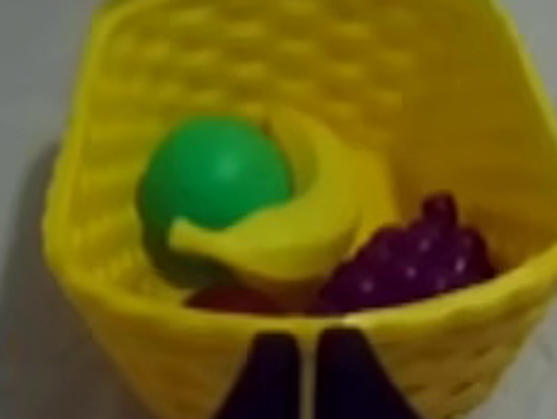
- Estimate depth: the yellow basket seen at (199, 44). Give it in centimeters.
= 46.1
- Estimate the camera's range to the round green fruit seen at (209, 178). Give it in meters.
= 0.399
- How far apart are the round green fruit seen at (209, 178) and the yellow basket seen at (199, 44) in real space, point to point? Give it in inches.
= 3.4
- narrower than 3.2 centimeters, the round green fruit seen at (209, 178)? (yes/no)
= no
